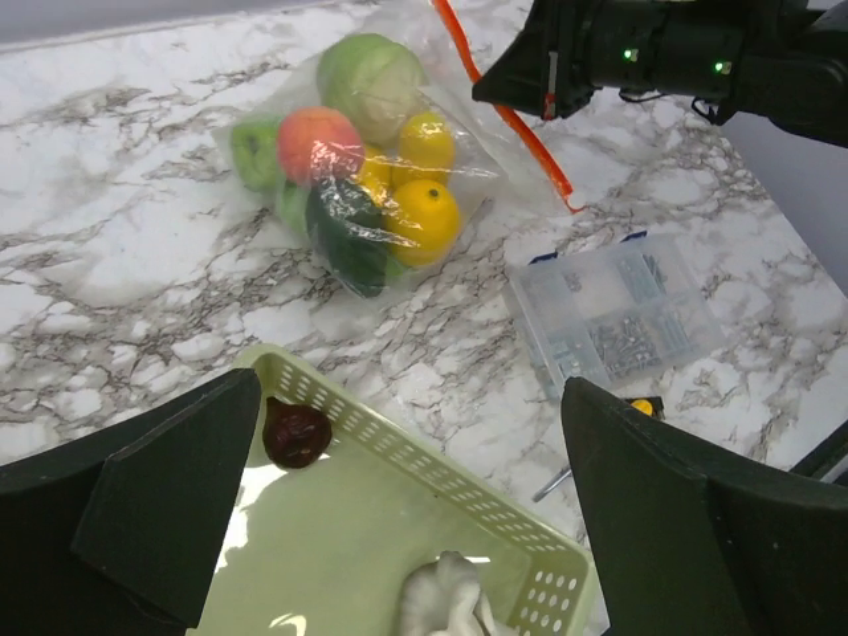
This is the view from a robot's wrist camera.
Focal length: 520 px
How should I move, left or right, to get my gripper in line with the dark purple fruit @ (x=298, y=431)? Left!
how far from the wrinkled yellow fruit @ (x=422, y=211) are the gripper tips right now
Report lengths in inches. roughly 11.2 inches
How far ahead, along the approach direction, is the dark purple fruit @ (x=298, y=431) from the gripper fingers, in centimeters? About 10.1 centimeters, forward only.
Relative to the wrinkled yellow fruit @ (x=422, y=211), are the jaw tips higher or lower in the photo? The jaw tips are lower in the photo.
